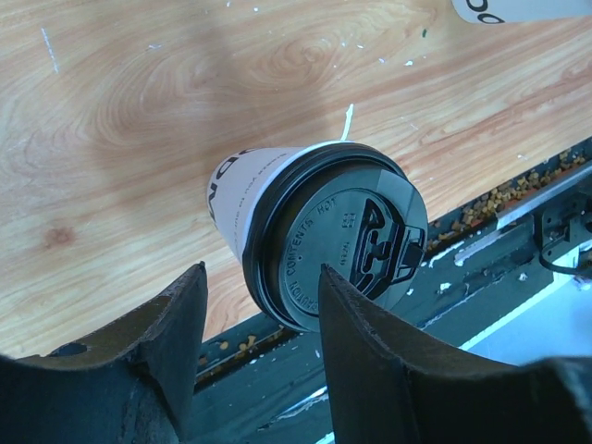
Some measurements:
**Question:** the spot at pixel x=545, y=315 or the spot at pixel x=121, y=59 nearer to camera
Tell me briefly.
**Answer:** That's the spot at pixel x=121, y=59.

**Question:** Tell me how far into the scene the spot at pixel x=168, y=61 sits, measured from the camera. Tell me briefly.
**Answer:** Depth: 23.4 centimeters.

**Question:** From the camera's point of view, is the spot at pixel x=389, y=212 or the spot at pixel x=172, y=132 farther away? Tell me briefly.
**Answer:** That would be the spot at pixel x=172, y=132.

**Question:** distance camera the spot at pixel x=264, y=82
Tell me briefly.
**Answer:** That's 26.4 centimeters.

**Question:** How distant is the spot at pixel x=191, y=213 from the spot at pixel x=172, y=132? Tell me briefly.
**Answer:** Best guess: 5.4 centimeters.

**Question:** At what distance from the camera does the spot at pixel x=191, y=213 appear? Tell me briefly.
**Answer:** That's 26.4 centimeters.

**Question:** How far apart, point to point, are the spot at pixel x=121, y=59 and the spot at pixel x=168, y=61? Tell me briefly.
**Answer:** Roughly 2.7 centimeters in a straight line.

